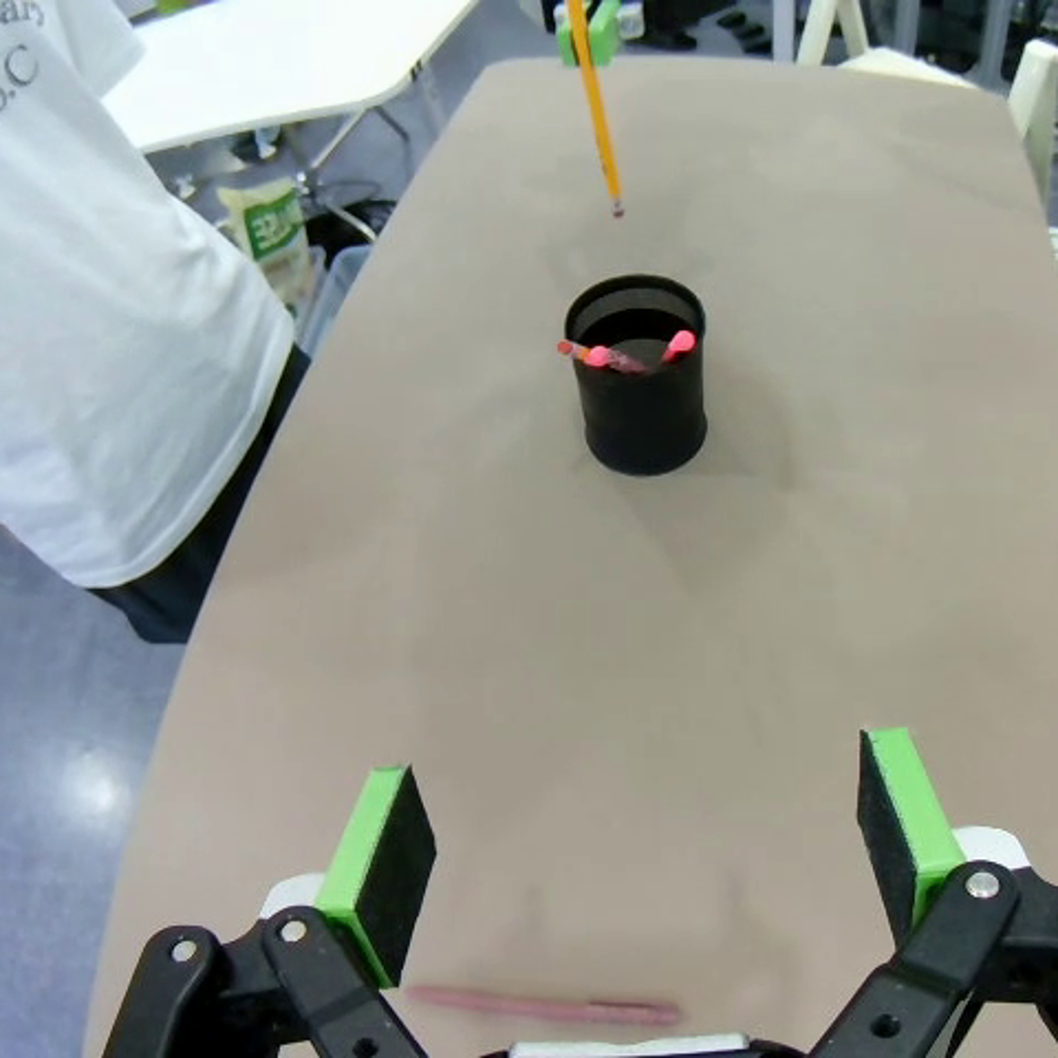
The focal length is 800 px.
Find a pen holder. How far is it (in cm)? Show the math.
Location: (642, 417)
Edges: (633, 276), (638, 474)
Span in pixels = √((638 − 633)² + (474 − 276)²) = 198 px
Real span ≈ 12.6 cm
Depth = focal length × real span ÷ span in pixels = 800 × 12.6 ÷ 198 = 50.9 cm
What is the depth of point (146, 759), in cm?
140.9
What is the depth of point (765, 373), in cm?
55.4
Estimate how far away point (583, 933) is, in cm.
38.6
